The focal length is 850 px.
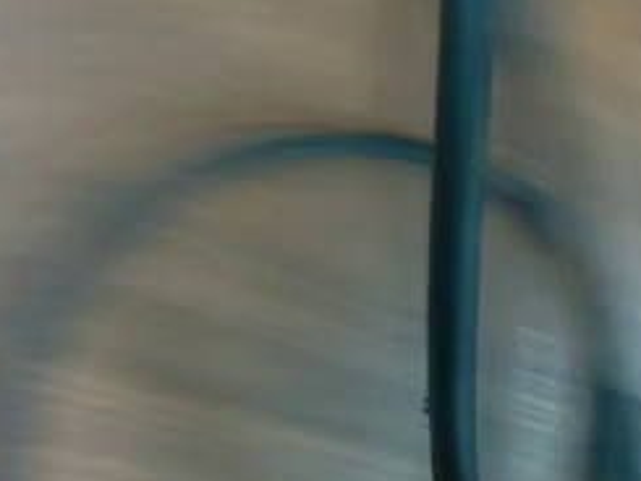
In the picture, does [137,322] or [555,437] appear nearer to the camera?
[137,322]

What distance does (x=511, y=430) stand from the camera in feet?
0.604

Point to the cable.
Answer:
[469,176]

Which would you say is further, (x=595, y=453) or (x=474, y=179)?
(x=595, y=453)

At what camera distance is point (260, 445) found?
0.160m

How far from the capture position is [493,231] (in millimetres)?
175

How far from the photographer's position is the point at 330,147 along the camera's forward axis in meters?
0.158

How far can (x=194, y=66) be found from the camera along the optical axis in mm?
147

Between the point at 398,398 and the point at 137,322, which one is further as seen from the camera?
the point at 398,398

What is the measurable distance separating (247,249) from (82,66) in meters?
0.040

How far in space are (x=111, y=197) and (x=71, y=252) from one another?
0.011 meters

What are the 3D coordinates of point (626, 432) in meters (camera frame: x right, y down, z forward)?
(0.075, 0.047, 0.199)

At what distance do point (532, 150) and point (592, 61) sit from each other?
0.082 ft

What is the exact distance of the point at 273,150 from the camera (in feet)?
0.505

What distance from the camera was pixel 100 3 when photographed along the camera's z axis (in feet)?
0.458

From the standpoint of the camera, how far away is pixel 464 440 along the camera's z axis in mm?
179

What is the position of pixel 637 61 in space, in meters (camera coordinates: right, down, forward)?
(0.072, -0.041, 0.185)

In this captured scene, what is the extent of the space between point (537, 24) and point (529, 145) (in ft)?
0.082
